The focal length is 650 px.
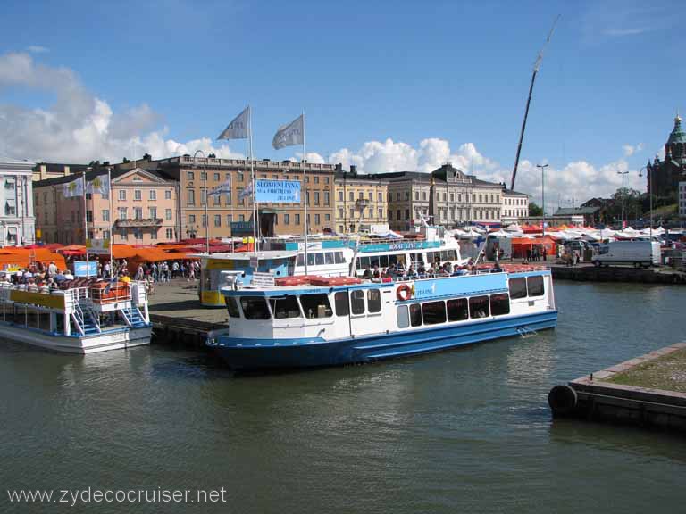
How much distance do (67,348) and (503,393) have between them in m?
19.1

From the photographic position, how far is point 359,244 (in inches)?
1485

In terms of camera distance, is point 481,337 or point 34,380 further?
point 481,337

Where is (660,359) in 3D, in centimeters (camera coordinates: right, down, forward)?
(1006, 324, 2069)

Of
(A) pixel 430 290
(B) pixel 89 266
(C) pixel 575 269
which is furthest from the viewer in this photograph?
(C) pixel 575 269

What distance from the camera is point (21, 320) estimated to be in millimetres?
36000

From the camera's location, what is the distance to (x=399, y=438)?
17.9m

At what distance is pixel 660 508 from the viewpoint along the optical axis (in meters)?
13.9

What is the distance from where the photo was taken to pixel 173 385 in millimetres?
23641

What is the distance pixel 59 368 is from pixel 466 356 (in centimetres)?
1686

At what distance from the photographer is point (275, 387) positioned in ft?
75.7

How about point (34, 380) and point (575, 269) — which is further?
point (575, 269)

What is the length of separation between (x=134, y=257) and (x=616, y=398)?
41.7 metres

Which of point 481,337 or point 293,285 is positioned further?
point 481,337

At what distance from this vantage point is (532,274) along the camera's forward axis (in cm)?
3219

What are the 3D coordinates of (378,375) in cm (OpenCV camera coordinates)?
(133, 444, 2453)

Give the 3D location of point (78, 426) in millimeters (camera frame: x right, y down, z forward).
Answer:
(-7869, 5055, 19406)

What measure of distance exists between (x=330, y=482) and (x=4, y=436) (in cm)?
992

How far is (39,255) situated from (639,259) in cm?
5152

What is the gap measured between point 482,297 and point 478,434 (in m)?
12.7

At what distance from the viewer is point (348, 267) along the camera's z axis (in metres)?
37.2

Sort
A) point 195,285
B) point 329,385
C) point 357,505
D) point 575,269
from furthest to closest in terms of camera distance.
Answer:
point 575,269
point 195,285
point 329,385
point 357,505

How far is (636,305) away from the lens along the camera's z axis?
139 feet
